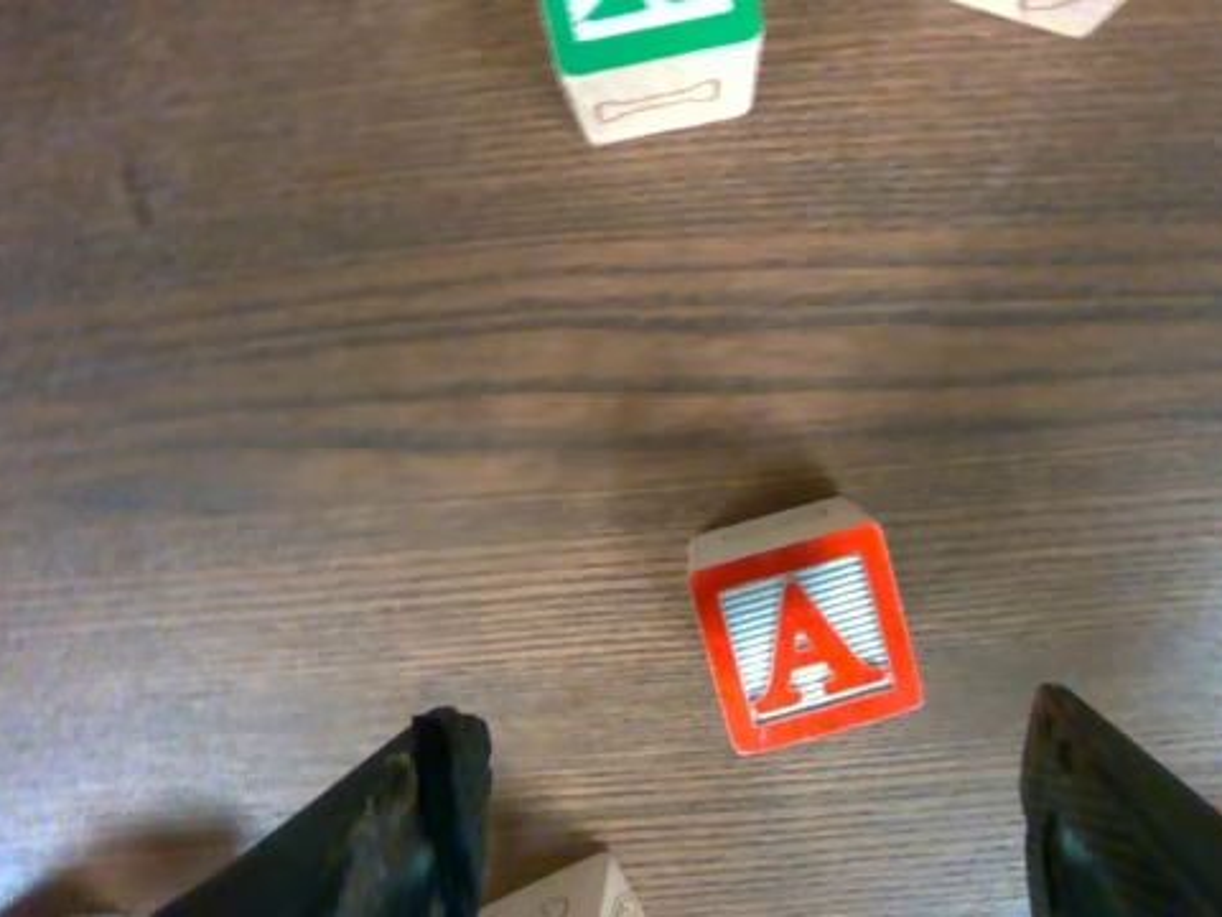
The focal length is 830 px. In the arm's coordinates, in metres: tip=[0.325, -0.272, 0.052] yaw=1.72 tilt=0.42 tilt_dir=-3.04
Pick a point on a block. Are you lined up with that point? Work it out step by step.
Block: pixel (795, 597)
Where the gripper would land: (717, 675)
Offset right in the image ≈ 0.011 m
Offset up in the image ≈ 0.013 m
Image right, in the arm's axes = (cos(yaw), sin(yaw)) = (cos(1.72), sin(1.72)) = (-0.149, 0.989)
Image up, in the arm's axes = (-sin(yaw), cos(yaw)) = (-0.989, -0.149)
Move = offset right * image right + offset up * image up = 0.011 * (-0.149, 0.989) + 0.013 * (-0.989, -0.149) = (-0.014, 0.009) m
Target = tip + move = (0.325, -0.272) + (-0.014, 0.009) = (0.311, -0.263) m
Distance to move = sqrt((-0.014)^2 + 0.009^2) = 0.017 m
Lined up (within 0.02 m)? 0.017 < 0.02, so yes
